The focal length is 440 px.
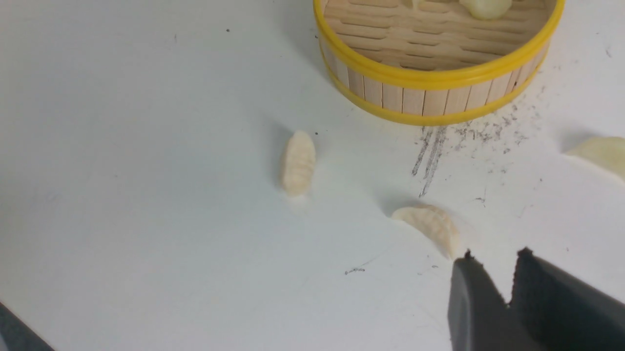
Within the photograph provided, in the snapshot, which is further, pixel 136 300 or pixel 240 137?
pixel 240 137

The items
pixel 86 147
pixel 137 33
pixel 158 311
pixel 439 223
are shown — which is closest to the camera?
pixel 439 223

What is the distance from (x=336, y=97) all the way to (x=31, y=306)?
0.336m

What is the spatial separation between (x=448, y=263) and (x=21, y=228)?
397 mm

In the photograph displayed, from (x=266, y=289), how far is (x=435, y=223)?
0.481 ft

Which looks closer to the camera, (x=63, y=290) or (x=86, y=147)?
(x=63, y=290)

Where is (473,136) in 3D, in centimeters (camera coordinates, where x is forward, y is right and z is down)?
(40.0, 13.6, -4.2)

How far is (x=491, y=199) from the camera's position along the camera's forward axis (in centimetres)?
37.1

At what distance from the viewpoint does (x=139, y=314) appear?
37.2 centimetres

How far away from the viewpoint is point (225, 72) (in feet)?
1.568

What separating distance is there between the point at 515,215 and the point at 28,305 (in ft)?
1.393

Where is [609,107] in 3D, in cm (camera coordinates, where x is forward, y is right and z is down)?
(39.2, 25.4, -6.7)

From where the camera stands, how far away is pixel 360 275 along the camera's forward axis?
359 mm

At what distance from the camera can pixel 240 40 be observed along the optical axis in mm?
495

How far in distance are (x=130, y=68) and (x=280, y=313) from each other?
1.086 ft

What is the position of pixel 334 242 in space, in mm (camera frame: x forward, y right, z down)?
(375, 11, 49)

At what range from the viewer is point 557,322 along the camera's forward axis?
85 mm

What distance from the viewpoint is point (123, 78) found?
1.628 ft

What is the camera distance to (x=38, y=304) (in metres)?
0.389

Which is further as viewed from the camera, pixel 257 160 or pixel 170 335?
pixel 257 160

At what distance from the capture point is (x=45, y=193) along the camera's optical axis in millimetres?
441

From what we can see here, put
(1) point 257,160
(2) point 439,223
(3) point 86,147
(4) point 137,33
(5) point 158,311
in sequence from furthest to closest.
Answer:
(4) point 137,33
(3) point 86,147
(1) point 257,160
(5) point 158,311
(2) point 439,223

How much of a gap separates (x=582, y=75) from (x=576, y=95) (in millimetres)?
25
